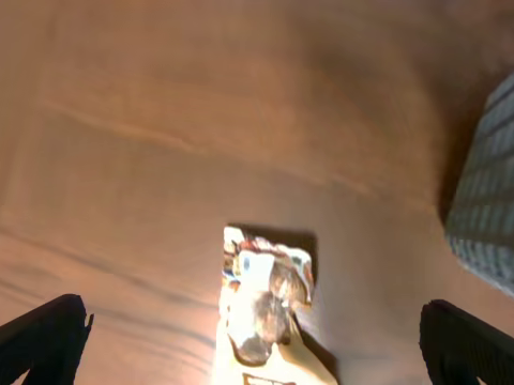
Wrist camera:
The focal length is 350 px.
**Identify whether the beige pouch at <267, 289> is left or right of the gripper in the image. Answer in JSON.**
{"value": "right"}

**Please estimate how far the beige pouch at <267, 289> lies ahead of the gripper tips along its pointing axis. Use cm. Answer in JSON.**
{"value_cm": 24}

